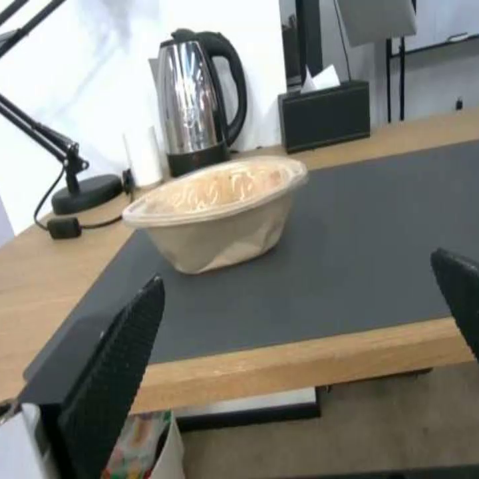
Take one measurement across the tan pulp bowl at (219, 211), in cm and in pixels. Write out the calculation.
True size ≈ 12.3 cm
Edges: (207, 167), (234, 262)
Apparent size = √((234 − 207)² + (262 − 167)²) = 99 px
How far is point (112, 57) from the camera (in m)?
0.80
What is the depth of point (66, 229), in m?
0.56
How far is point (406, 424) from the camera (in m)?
1.15
